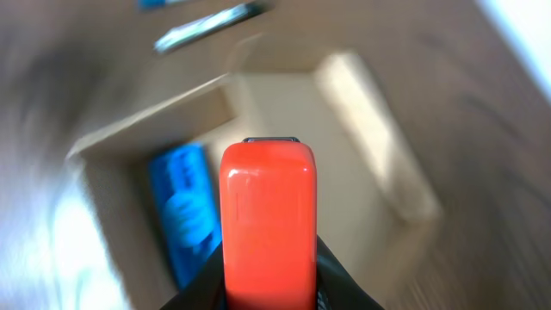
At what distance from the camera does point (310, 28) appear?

34.4 centimeters

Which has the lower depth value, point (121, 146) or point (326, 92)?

point (121, 146)

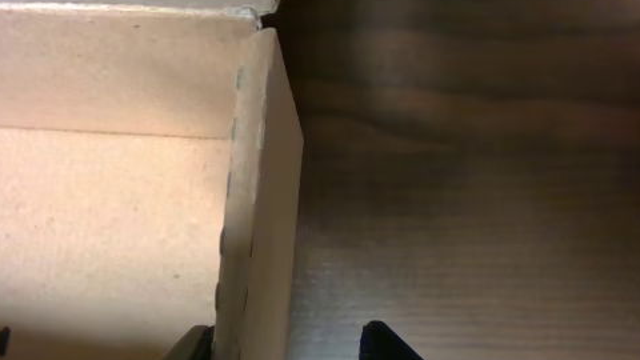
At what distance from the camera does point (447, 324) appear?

17.0 centimeters

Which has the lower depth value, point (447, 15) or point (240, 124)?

point (240, 124)

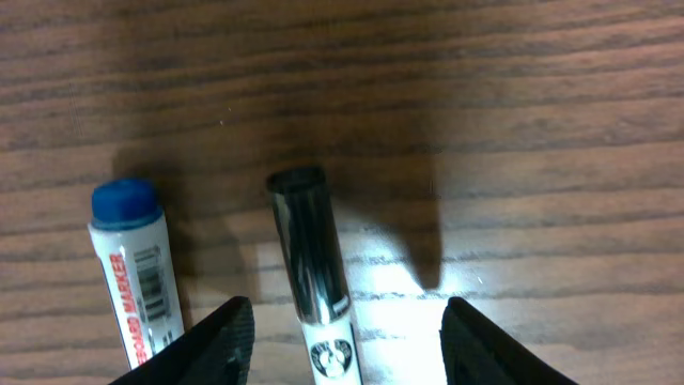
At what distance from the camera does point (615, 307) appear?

10.8 centimeters

